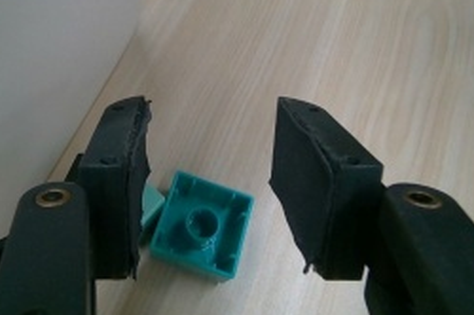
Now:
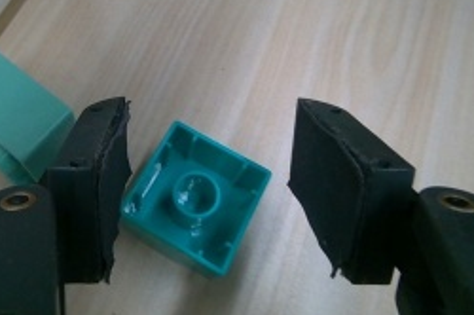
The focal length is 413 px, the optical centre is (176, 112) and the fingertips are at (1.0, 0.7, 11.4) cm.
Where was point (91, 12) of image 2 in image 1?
[159, 98]
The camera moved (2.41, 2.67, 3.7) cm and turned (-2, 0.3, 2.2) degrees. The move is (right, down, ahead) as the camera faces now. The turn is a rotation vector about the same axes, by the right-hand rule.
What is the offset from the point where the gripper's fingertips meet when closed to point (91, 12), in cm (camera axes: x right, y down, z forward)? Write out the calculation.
Match in image 1: (159, 98)
Lens distortion: small
With the camera's turn undone = (159, 98) rotated by (2, -0.3, -2.2) degrees = (156, 84)
Shift in y = 84 - 12 = 72 px
Pixels from centre = 84 - 112 = -28 px
Depth = (focal length * move down - pixels from centre * move ahead) / shift = (413 * 2.67 - (-28) * 3.7) / 72 = (1102.71 - (-103.6)) / 72 = 1206.31 / 72 = 16.8 cm
Right of the camera = (x - centre x) * depth / focal length = (91 - 176) * 16.8 / 413 = -3.5 cm
Down from the camera = (y - centre y) * depth / focal length = (12 - 112) * 16.8 / 413 = -4.1 cm
Offset = (right, down, depth) - fingertips = (-3.5, -4.1, 16.8) - (1.0, 0.7, 11.4) = (-4.5, -4.8, 5.4) cm
Would the fingertips close on that exact spot? no
